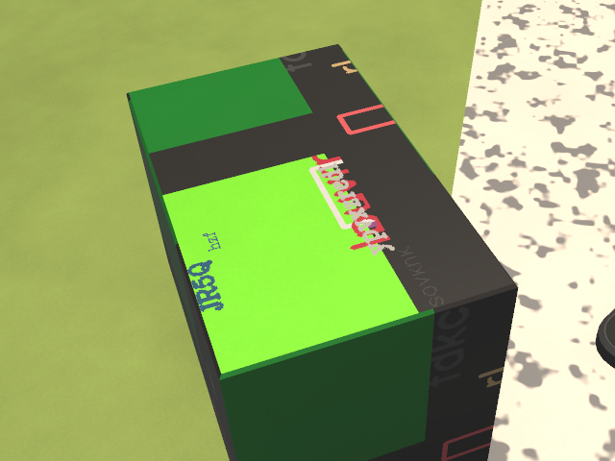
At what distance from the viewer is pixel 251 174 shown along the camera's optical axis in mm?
218

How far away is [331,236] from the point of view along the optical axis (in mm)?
199

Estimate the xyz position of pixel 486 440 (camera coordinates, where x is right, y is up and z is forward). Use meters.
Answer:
(0.050, -0.059, 0.227)

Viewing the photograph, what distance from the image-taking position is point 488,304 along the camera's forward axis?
185 mm

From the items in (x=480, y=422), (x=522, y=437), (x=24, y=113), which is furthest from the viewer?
(x=24, y=113)

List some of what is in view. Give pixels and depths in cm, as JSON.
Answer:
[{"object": "box", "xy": [323, 267], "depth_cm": 19.2}]

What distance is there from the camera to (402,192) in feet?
0.687

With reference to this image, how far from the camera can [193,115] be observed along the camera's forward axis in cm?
24.0

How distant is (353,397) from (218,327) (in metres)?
0.037

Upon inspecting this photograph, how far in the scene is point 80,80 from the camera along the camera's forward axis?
0.400 m

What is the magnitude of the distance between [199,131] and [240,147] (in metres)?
0.015

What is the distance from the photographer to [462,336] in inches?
7.48

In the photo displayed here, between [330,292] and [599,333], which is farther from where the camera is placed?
[599,333]

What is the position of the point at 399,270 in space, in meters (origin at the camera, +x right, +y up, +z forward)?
(0.021, -0.009, 0.189)

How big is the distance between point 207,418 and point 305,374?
3.35 inches

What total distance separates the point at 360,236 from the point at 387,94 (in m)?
0.191

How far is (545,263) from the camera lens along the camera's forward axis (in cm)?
29.3

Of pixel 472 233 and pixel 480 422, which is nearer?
pixel 472 233
